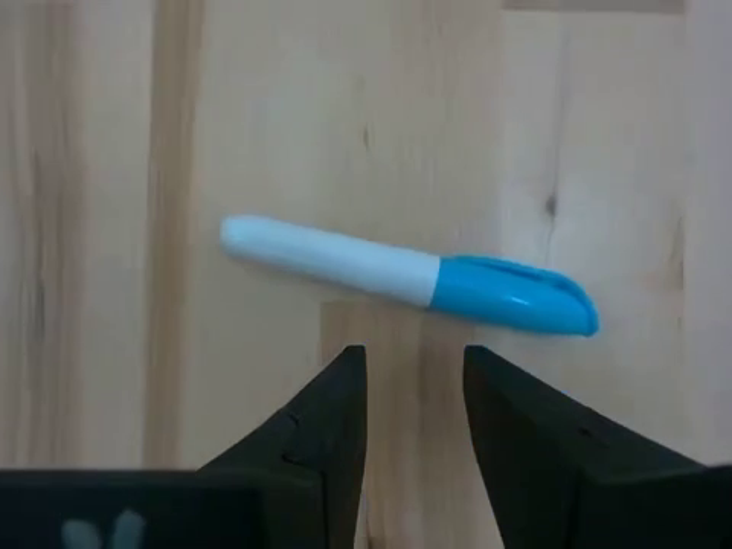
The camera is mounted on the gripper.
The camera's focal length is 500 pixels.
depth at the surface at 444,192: 12.1 centimeters
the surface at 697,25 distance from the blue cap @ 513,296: 8.4 centimeters
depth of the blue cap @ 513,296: 11.1 centimeters
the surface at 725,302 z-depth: 12.1 centimeters
